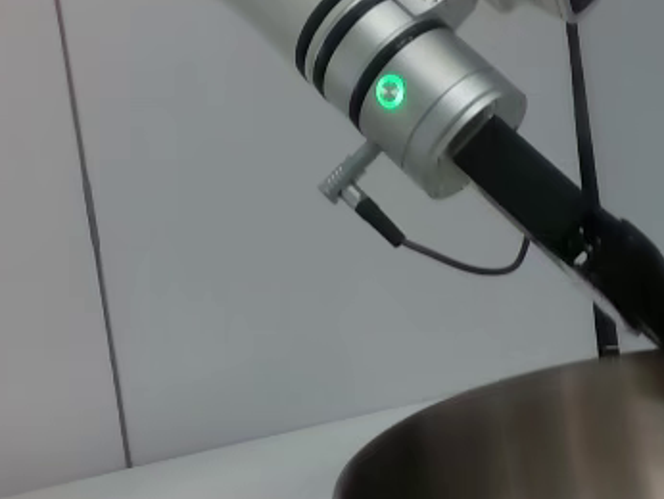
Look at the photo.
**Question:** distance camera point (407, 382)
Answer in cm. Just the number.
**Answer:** 92.6

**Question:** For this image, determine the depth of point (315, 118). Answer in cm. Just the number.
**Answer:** 88.4

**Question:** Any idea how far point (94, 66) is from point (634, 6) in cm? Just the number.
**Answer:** 40.4

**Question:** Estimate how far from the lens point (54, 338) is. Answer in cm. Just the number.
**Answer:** 82.8

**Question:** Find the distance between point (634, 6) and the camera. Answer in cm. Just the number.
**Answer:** 88.1

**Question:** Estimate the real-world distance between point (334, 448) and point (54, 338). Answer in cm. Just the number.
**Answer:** 21.2

